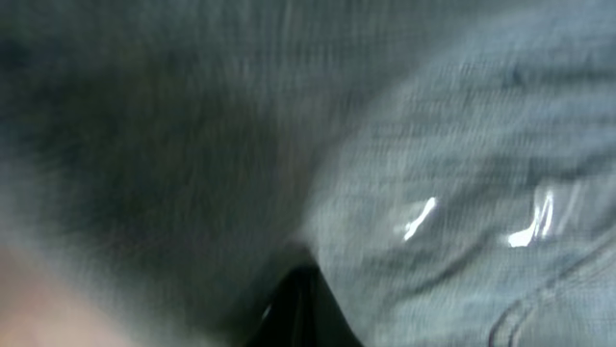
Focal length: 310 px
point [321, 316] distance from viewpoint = 2.6 inches.
